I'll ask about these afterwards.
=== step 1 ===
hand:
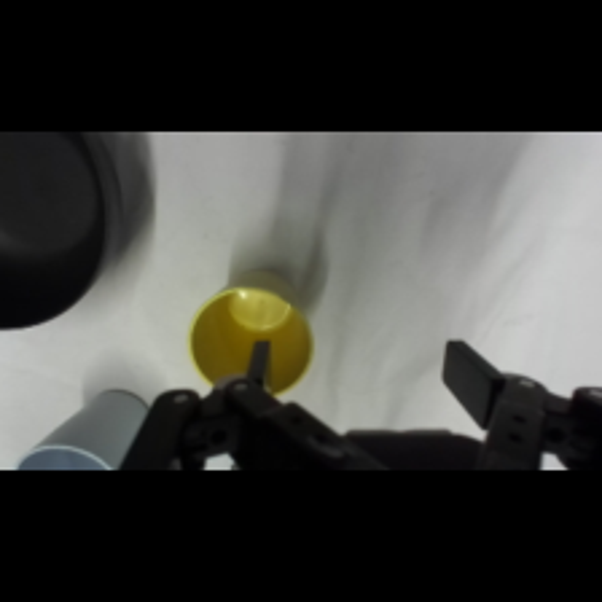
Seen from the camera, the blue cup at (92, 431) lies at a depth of 24.8 centimetres.
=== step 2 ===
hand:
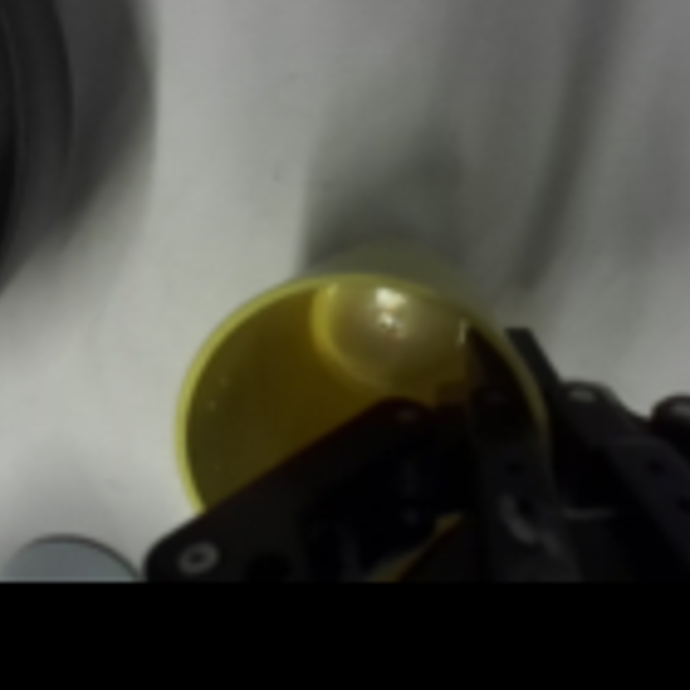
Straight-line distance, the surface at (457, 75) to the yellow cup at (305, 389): 10.7 centimetres.
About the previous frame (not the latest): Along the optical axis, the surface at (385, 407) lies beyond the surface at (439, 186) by 6.4 centimetres.
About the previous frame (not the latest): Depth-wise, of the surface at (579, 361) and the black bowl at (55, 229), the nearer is the black bowl at (55, 229).
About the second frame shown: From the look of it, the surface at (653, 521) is 7.9 centimetres from the camera.
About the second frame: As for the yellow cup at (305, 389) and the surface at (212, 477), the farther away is the yellow cup at (305, 389).
